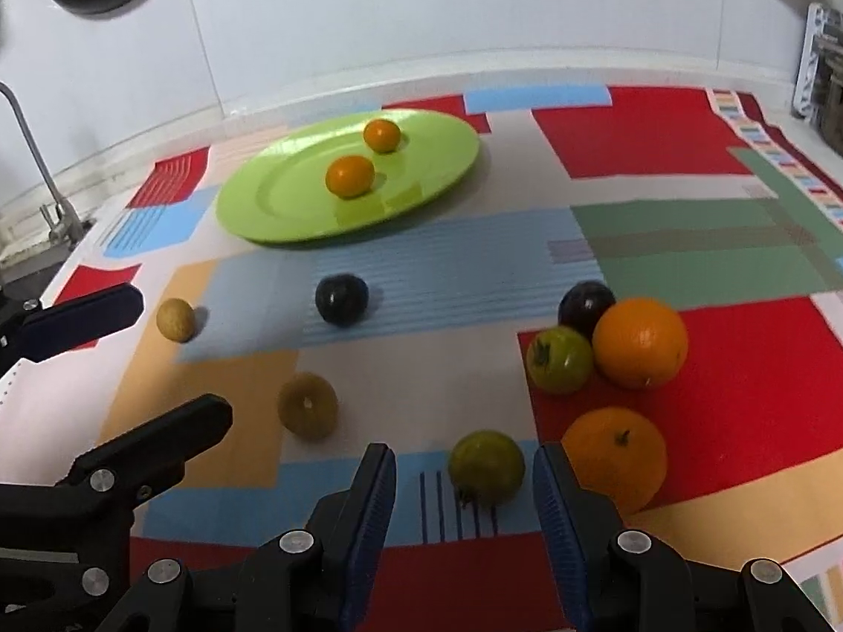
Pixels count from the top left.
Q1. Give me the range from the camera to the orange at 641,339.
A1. 17.1 centimetres.

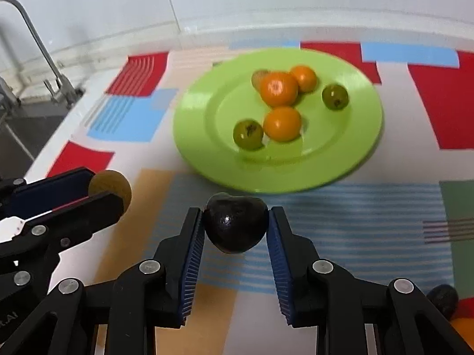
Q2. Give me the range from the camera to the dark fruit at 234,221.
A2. 10.9 centimetres.

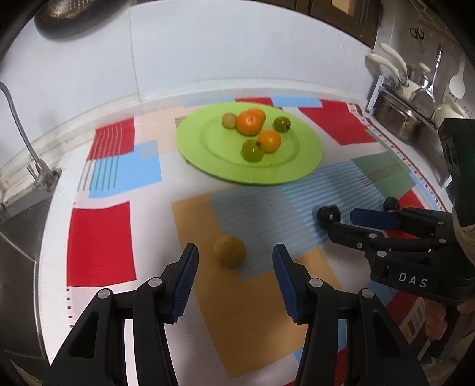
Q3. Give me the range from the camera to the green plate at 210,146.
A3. 24.5 centimetres.

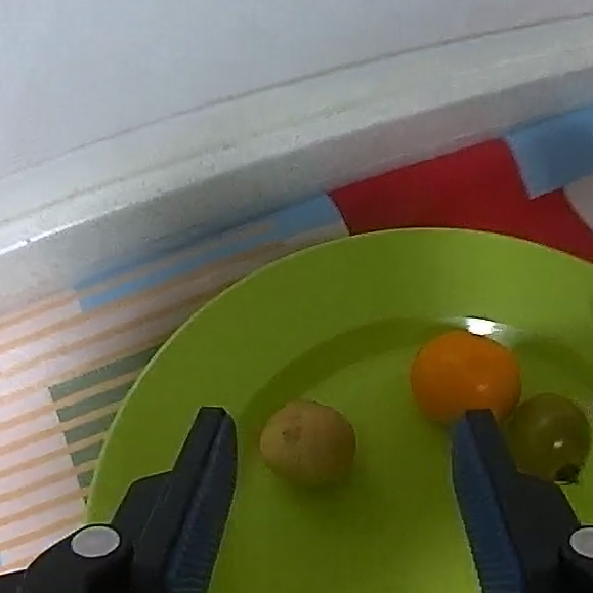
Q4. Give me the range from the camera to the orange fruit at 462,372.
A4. 18.5 centimetres.

